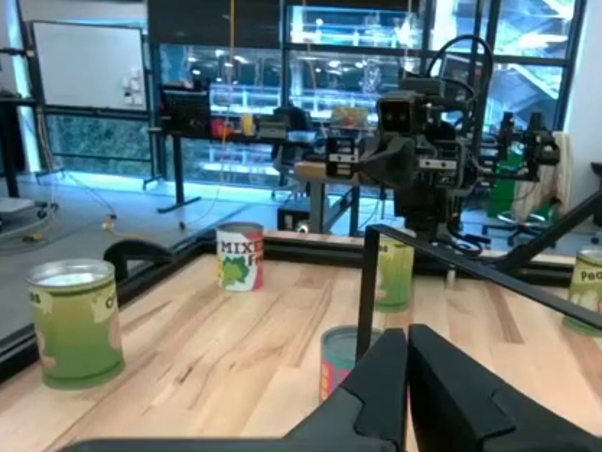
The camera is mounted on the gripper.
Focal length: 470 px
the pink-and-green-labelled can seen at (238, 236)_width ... 0.06 m
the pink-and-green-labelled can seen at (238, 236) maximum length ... 0.09 m
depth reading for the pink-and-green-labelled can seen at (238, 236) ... 0.64 m
